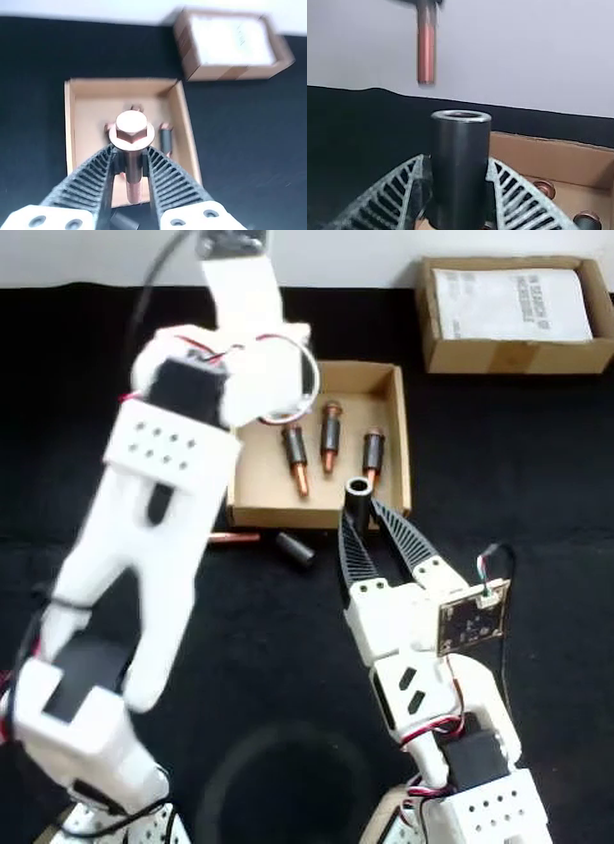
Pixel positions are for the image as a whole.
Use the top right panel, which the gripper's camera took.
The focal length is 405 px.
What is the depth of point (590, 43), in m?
0.434
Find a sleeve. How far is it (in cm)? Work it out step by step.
Pixel: (460, 162)
Endpoints: (432, 169), (486, 173)
Apparent size = √((486 - 432)² + (173 - 169)²) = 54 px
Real size ≈ 1.7 cm
Depth = focal length · real size / apparent size = 405 · 1.7 / 54 = 12.8 cm
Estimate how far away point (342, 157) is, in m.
0.411
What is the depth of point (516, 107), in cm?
49.4
